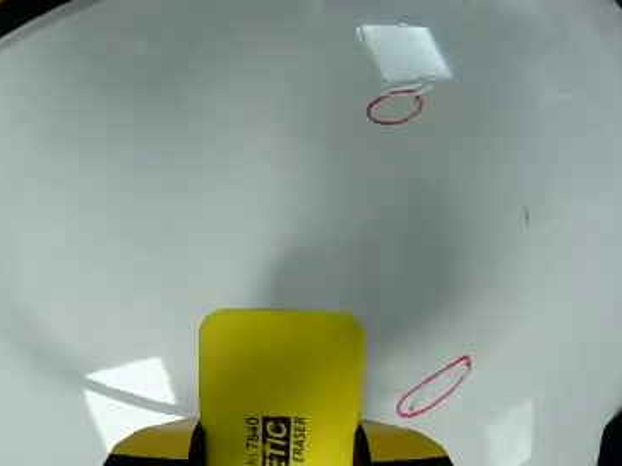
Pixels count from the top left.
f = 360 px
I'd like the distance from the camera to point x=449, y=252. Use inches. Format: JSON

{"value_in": 7.5}

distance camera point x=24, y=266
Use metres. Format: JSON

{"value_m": 0.152}

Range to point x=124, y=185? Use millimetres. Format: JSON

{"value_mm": 168}

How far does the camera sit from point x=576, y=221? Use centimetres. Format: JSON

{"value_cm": 21.3}

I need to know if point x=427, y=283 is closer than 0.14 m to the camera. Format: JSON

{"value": false}

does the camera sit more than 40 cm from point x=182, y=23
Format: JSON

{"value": false}

